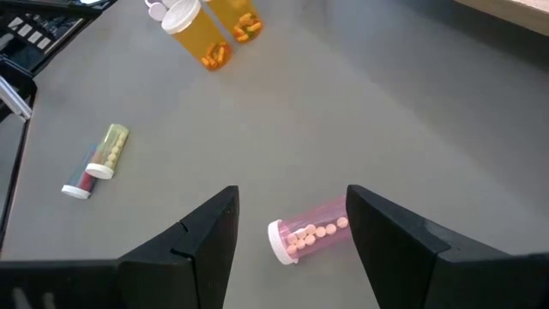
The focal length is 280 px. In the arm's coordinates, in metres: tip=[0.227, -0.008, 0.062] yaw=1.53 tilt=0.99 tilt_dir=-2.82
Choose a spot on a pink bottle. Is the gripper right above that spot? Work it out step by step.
Pink bottle: pixel (310, 231)
Spot straight below the gripper: (355, 243)
Error right in the image ≈ -0.022 m
Error up in the image ≈ 0.006 m
Image right, in the arm's axes = (cos(yaw), sin(yaw)) = (cos(1.53), sin(1.53)) = (0.041, 0.999)
Image up, in the arm's axes = (-sin(yaw), cos(yaw)) = (-0.999, 0.041)
Move = error right * image right + error up * image up = -0.022 * (0.041, 0.999) + 0.006 * (-0.999, 0.041) = (-0.007, -0.022) m
New position = tip + move = (0.227, -0.008) + (-0.007, -0.022) = (0.220, -0.030) m
Distance to move = sqrt((-0.007)^2 + (-0.022)^2) = 0.023 m
Lined up (within 0.02 m)? 0.023 >= 0.02, so no
